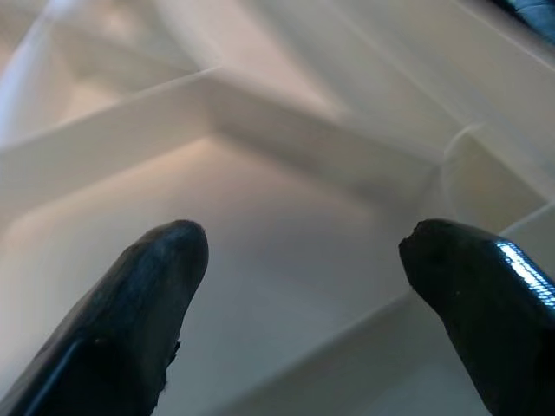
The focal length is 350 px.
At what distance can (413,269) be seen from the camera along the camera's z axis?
0.316 feet

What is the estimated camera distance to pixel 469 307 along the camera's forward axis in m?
0.076

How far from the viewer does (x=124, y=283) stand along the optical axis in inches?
2.50

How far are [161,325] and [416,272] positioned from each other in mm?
66

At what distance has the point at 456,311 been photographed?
80 mm

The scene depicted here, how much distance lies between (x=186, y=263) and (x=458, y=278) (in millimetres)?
63

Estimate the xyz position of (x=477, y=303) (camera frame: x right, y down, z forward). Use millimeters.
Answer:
(41, 20, 73)

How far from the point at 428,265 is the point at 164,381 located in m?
0.068

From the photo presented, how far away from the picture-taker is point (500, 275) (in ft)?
0.219

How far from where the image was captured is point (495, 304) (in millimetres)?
68

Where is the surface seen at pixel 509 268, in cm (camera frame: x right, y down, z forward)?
(4.3, 1.1, 6.6)

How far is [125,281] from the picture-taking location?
6.4cm

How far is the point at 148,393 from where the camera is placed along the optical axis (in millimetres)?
65

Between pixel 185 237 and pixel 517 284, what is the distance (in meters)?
0.071

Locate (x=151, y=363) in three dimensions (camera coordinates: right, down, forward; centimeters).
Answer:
(-2.4, 2.9, 6.5)

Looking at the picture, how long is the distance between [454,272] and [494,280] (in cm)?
1.3

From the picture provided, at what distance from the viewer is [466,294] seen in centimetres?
7.7
